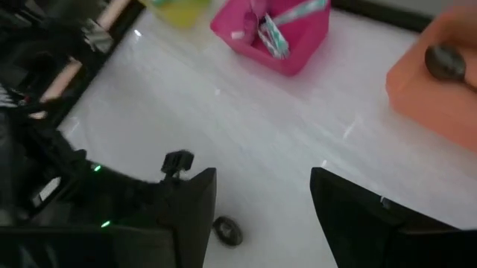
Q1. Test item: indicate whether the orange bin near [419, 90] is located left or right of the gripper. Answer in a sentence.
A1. Horizontally, the orange bin near [419, 90] is offset from the gripper to the right.

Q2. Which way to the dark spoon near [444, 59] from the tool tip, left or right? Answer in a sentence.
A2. Measured against the claw, the dark spoon near [444, 59] lies right.

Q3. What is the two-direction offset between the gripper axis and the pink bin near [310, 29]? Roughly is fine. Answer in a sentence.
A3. The alignment correction needed for the pink bin near [310, 29] in gripper coordinates is 9 centimetres to the right and 8 centimetres up.

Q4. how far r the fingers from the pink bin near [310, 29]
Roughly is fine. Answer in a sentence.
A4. The distance from the fingertips to the pink bin near [310, 29] is 31 centimetres.

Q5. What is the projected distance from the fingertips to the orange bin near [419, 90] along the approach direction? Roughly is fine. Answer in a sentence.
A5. Depth-wise, along the approach, the orange bin near [419, 90] lies in front of the fingers by 22 centimetres.

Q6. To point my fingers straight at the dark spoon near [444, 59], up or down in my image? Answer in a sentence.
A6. The gripper, to aim squarely at the dark spoon near [444, 59], must move in the image up.

